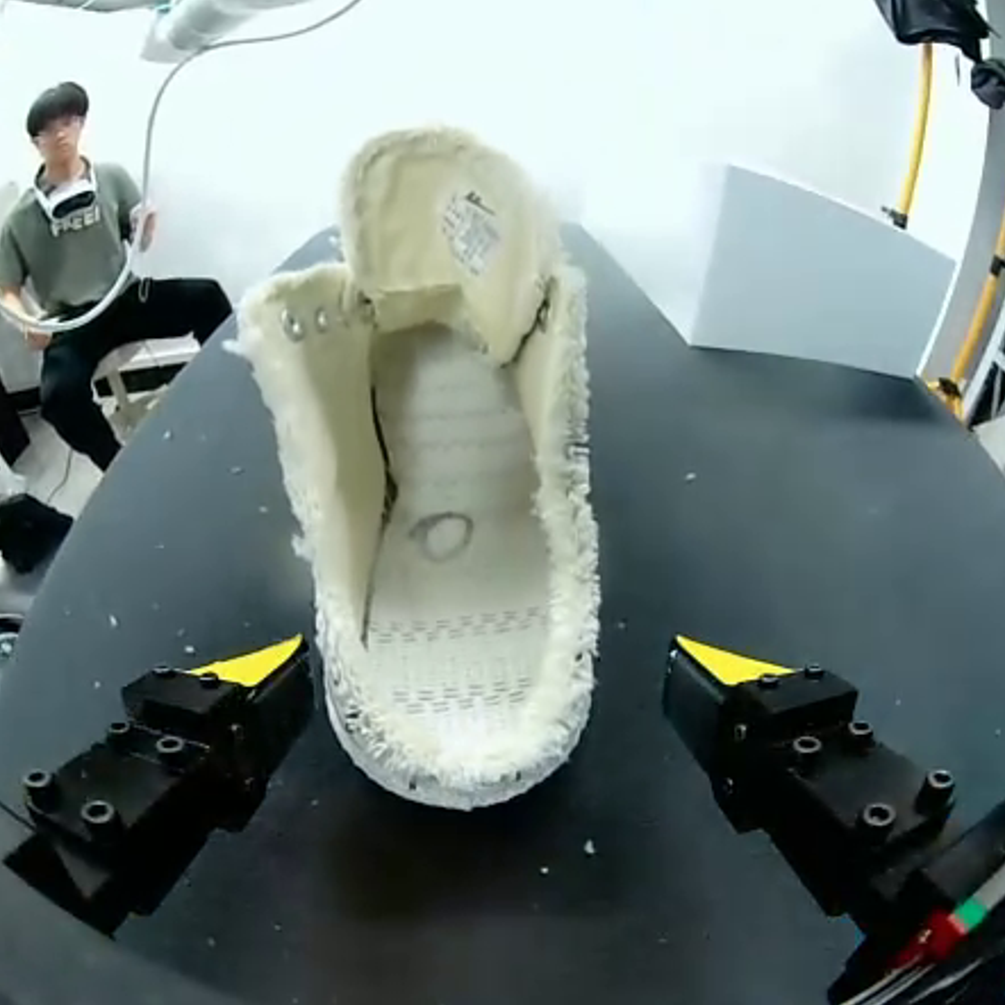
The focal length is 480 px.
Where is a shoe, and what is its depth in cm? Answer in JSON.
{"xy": [446, 489], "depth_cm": 19.2}
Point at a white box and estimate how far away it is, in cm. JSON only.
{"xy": [835, 271], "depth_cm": 28.0}
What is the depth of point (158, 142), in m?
1.014
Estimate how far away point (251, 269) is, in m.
1.435
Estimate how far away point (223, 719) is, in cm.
6.6
